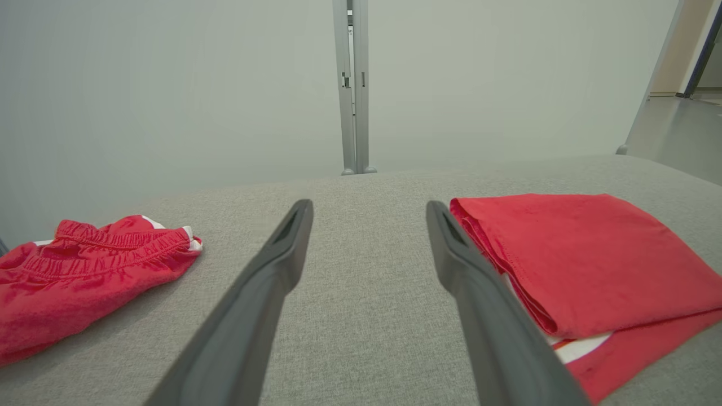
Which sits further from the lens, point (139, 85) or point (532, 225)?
Point (139, 85)

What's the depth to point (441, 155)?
0.844 m

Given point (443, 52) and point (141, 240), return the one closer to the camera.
Point (141, 240)

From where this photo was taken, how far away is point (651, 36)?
0.774 m

